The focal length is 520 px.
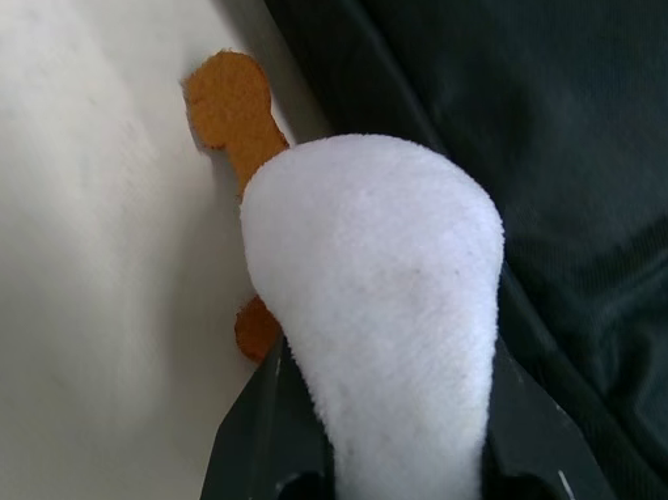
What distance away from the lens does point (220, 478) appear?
0.06 m

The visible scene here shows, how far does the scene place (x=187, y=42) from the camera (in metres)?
0.12

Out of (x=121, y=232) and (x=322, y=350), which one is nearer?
(x=322, y=350)

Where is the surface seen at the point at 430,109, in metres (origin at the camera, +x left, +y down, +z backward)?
(-0.019, -0.028, -0.104)

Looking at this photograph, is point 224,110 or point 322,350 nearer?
point 322,350

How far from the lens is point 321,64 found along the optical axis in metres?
0.12

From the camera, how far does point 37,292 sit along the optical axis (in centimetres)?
8.7

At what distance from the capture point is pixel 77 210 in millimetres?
94

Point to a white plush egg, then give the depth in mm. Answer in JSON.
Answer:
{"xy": [373, 293], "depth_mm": 59}

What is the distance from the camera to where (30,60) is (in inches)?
3.91

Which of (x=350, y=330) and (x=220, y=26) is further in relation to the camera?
(x=220, y=26)

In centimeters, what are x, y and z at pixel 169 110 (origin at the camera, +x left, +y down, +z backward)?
(3.5, -3.0, -11.0)

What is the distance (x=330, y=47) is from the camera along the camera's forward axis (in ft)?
0.39

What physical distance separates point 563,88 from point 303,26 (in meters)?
0.06

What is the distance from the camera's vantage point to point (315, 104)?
0.416 feet

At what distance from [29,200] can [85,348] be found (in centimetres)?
2.8

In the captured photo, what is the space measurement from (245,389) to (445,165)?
0.04m
